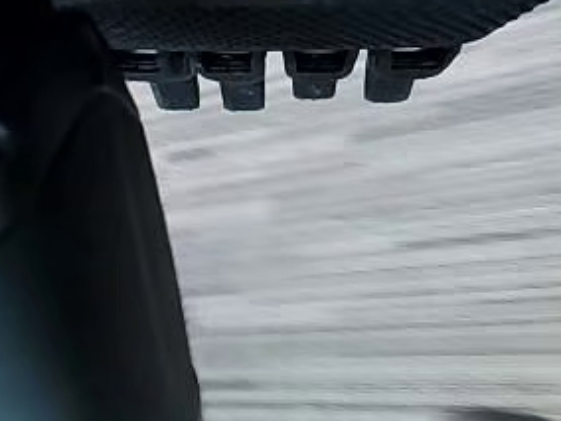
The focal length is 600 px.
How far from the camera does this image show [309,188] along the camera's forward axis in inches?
25.91

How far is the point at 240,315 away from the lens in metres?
0.664

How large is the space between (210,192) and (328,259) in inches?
7.10

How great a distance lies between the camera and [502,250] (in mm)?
547

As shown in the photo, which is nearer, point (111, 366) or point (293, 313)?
point (111, 366)

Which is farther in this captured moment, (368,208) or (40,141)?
(368,208)

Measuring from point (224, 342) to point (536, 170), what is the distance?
0.369 metres

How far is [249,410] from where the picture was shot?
63.1cm

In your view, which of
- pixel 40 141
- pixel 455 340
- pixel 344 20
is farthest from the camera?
pixel 455 340

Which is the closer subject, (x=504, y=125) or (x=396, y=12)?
(x=396, y=12)

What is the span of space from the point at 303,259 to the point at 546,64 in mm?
306

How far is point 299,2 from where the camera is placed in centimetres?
6.3

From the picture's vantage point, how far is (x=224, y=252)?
692 millimetres

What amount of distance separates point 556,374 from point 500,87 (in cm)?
27.2

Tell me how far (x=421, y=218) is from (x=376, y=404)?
0.611 feet

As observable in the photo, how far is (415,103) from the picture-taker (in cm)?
62.1

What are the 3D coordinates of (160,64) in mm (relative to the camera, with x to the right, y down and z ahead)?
(-22, -27, 111)

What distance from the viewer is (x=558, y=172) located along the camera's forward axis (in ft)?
1.772

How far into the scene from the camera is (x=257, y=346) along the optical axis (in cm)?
64.4

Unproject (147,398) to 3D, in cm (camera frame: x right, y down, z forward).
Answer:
(-1.4, 2.0, 6.4)

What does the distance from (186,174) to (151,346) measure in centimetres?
69.2

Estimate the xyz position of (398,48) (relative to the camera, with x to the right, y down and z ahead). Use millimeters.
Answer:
(19, -26, 97)

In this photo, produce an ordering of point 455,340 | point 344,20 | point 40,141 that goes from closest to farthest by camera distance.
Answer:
point 40,141 < point 344,20 < point 455,340
